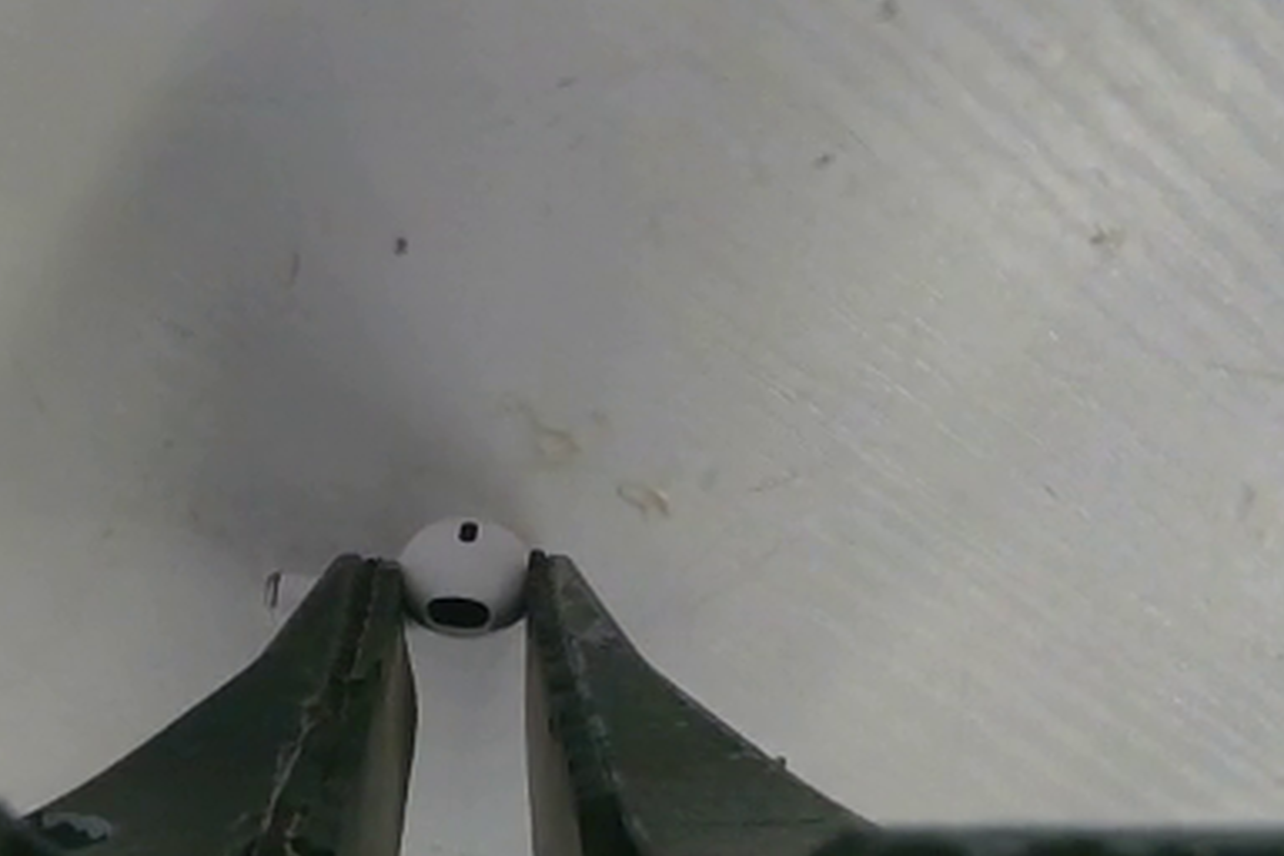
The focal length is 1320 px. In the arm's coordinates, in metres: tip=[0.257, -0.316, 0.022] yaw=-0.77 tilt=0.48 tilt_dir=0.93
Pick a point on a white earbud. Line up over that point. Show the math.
White earbud: pixel (466, 563)
Spot straight below the gripper: (464, 580)
Gap right in the image ≈ 0.000 m
Gap up in the image ≈ 0.001 m
Image right, in the arm's axes = (cos(yaw), sin(yaw)) = (cos(-0.77), sin(-0.77)) = (0.718, -0.696)
Image up, in the arm's axes = (-sin(yaw), cos(yaw)) = (0.696, 0.718)
Move = gap right × image right + gap up × image up = 0.000 × (0.718, -0.696) + 0.001 × (0.696, 0.718) = (0.001, 0.001) m
Target = tip + move = (0.257, -0.316) + (0.001, 0.001) = (0.258, -0.315) m
Length of the move = √(0.001² + 0.001²) = 0.001 m
Already lined up (within 0.02 m)? 0.001 < 0.02, so yes
